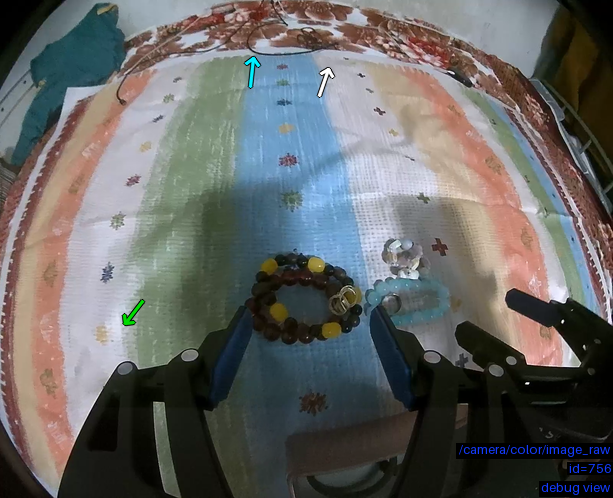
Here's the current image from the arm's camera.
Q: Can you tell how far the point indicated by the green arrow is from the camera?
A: 6.0 in.
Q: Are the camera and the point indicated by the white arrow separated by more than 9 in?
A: Yes.
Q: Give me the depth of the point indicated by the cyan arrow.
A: 13.2 in.
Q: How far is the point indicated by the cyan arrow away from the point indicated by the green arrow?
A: 18.9 in.
